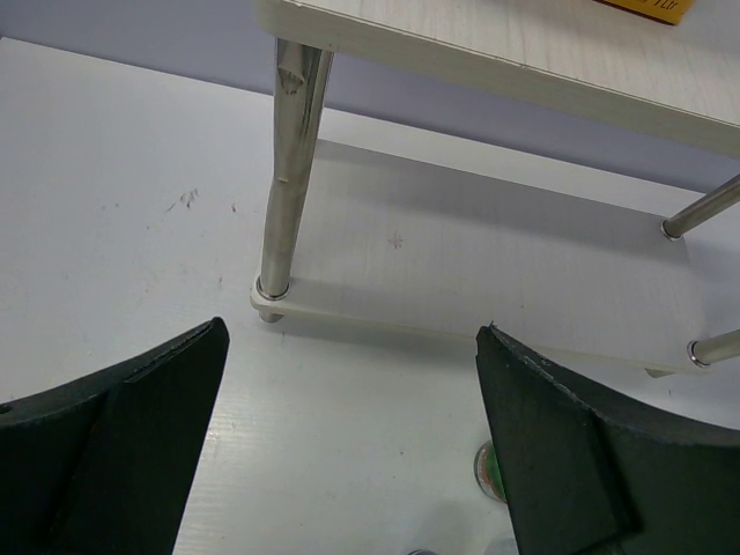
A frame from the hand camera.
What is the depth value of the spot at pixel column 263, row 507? About 39.2 cm from the camera.
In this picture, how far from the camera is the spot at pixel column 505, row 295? I'd estimate 46.1 cm.
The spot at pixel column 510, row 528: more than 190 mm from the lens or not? Yes
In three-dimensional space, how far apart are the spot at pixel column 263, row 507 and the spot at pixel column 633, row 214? They're about 52.7 cm apart.
